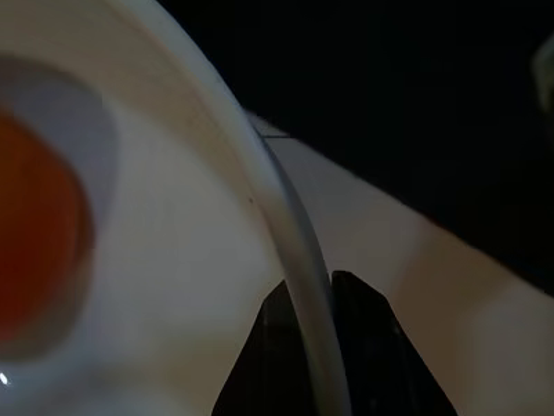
The distance between the lens and pixel column 344, row 278 is 8.5 centimeters.
As the crow flies, pixel column 162, row 159 to pixel column 344, row 278 is 5.5 centimeters.
The nearer to the camera, of pixel column 89, row 97 and pixel column 75, row 304, is pixel column 89, row 97.
The Euclidean distance from pixel column 167, row 205 to pixel column 210, row 219 measures 1.2 centimeters.
A straight line from pixel column 75, row 304 to pixel column 44, row 336 would be 1.5 centimeters long.
In terms of distance to the camera, between pixel column 210, row 219 and pixel column 44, row 336 the larger belongs to pixel column 44, row 336.
The depth of pixel column 167, row 205 is 12.6 centimeters.
Pixel column 162, row 159 is at a depth of 12.2 centimeters.
